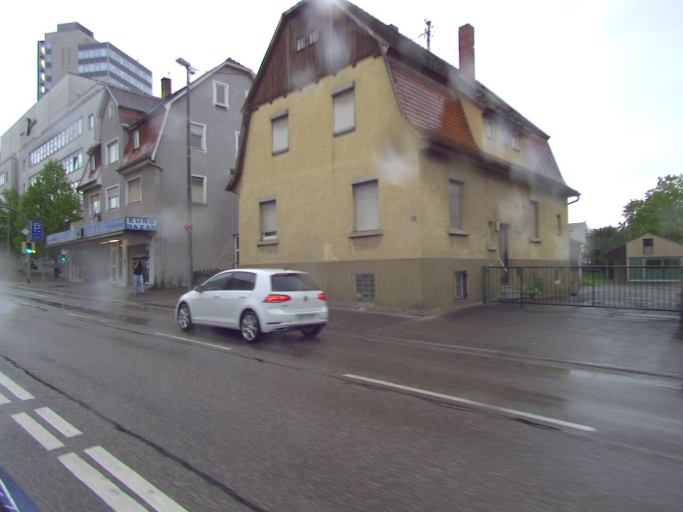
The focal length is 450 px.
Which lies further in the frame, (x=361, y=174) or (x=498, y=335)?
(x=361, y=174)

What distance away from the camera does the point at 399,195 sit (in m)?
12.5

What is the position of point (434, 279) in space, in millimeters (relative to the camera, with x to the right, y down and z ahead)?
(2580, 625, 12295)

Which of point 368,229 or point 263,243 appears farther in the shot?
point 263,243

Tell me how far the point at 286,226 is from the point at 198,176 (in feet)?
39.3

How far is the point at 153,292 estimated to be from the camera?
23.6 meters

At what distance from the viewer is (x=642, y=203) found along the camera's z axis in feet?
217

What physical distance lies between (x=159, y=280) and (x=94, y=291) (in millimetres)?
5851

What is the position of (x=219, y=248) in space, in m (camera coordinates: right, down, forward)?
(-7.12, -0.42, 26.53)

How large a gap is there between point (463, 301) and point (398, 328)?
3.45 meters

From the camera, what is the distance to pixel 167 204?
24389 mm

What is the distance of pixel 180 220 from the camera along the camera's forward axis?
81.7ft

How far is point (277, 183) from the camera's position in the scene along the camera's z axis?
16.4 metres

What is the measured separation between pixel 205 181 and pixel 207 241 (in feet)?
11.0

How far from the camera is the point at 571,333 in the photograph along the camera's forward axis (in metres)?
9.12

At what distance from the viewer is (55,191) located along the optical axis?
163 feet

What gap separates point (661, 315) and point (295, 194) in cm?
1134

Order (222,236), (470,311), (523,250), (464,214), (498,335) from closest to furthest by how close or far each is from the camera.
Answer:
(498,335) < (470,311) < (464,214) < (523,250) < (222,236)

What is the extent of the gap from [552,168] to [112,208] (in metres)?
26.1

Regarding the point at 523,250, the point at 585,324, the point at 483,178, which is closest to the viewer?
the point at 585,324

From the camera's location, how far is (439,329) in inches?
410

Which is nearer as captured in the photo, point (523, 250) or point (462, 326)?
point (462, 326)

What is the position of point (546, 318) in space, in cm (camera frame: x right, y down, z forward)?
(514, 152, 1106)
